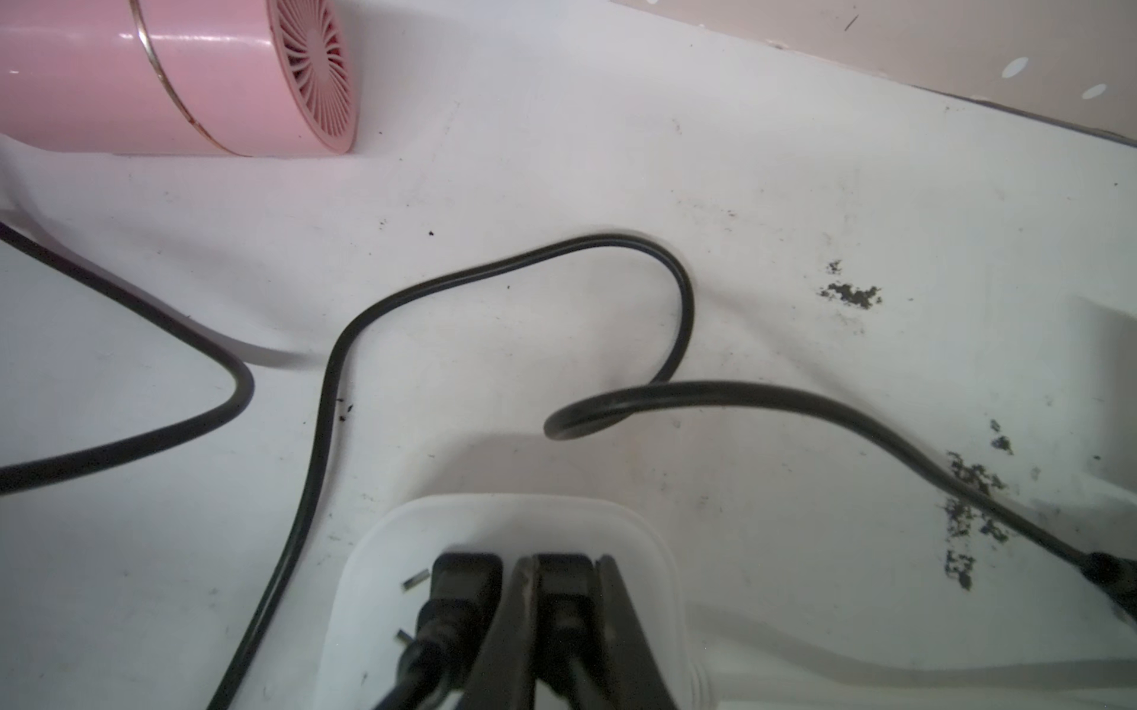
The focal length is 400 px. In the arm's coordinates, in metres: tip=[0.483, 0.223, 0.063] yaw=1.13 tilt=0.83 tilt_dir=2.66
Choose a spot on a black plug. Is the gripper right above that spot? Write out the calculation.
Black plug: at (563, 583)
Spot straight below the gripper: (568, 577)
Error right in the image ≈ -0.002 m
Error up in the image ≈ 0.000 m
Image right, in the arm's axes = (cos(yaw), sin(yaw)) = (cos(1.13), sin(1.13)) = (0.427, 0.904)
Image up, in the arm's axes = (-sin(yaw), cos(yaw)) = (-0.904, 0.427)
Move = error right × image right + error up × image up = -0.002 × (0.427, 0.904) + 0.000 × (-0.904, 0.427) = (-0.001, -0.002) m
Target = tip + move = (0.483, 0.223) + (-0.001, -0.002) = (0.482, 0.221) m
Length of the move = √((-0.001)² + (-0.002)²) = 0.002 m
Lined up (within 0.02 m)? 0.002 < 0.02, so yes
